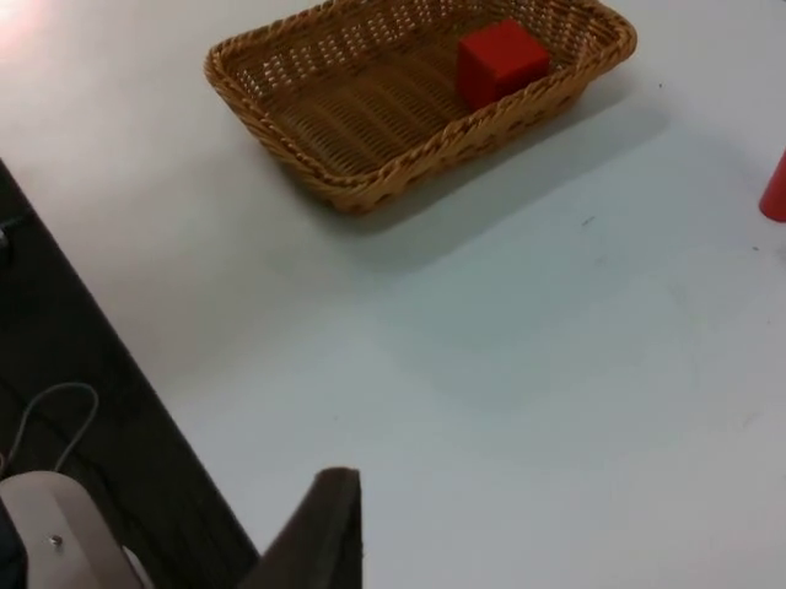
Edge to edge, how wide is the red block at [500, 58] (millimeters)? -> 66
